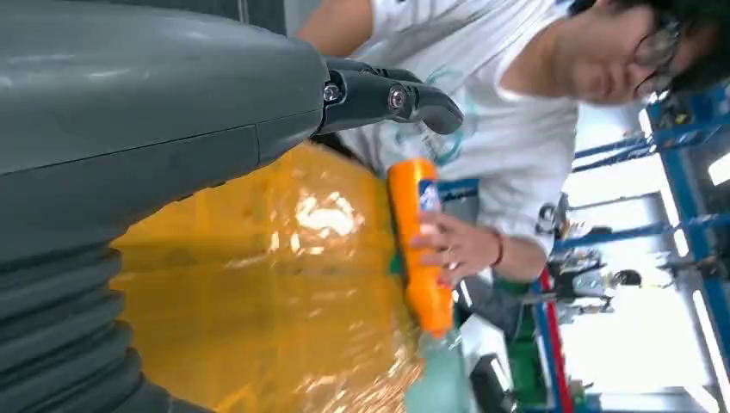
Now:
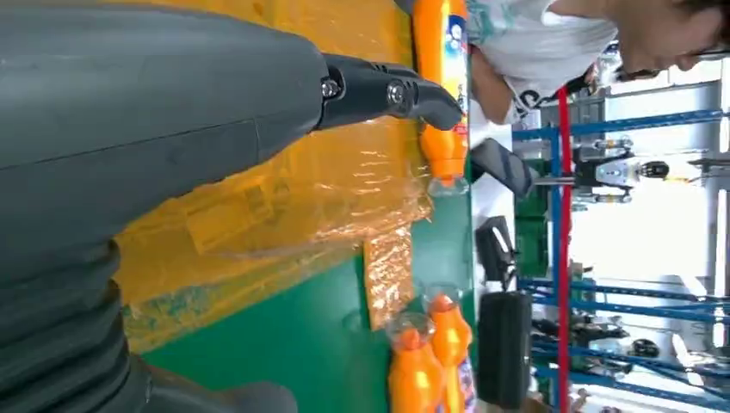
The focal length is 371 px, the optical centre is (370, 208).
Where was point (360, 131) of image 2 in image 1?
[346, 303]
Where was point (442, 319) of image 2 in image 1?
out of view
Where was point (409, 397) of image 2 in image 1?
out of view
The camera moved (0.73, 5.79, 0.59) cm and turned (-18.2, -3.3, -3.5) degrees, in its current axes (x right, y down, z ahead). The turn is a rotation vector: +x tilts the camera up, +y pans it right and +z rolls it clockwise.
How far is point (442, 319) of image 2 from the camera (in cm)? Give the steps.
Same point in image 1: out of view, so can't triangulate
Depth by eye ≈ 53.9 cm
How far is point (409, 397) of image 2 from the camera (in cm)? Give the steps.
Same point in image 1: out of view, so can't triangulate
Depth by eye ≈ 44.2 cm
